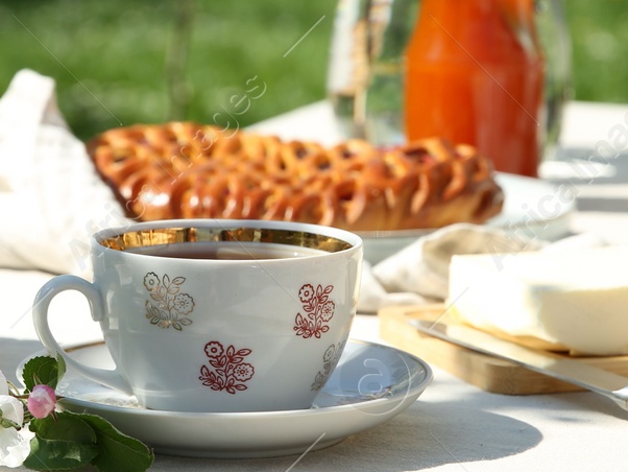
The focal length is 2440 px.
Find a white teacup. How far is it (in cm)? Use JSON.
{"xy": [217, 310], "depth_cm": 93.1}
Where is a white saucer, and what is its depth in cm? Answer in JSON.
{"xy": [261, 433], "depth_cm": 91.9}
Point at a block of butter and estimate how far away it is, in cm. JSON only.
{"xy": [617, 300], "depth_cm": 103.2}
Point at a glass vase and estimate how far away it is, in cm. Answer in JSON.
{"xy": [453, 27], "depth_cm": 143.6}
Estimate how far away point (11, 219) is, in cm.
123.5
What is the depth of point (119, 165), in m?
1.273
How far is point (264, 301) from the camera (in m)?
0.931
